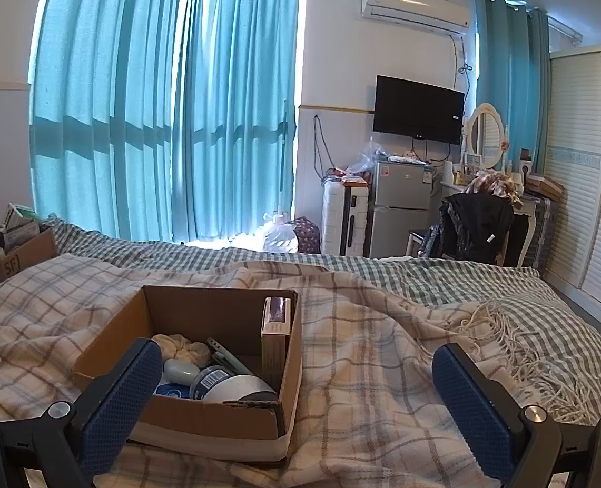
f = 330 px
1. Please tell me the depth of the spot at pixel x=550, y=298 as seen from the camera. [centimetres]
57 centimetres
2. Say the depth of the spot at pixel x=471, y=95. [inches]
86 inches
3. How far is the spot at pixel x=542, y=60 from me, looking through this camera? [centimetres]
194 centimetres
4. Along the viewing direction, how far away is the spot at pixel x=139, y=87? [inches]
62 inches
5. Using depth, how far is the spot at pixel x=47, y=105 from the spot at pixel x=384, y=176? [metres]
1.91 metres
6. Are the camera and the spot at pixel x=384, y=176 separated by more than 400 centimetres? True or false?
False
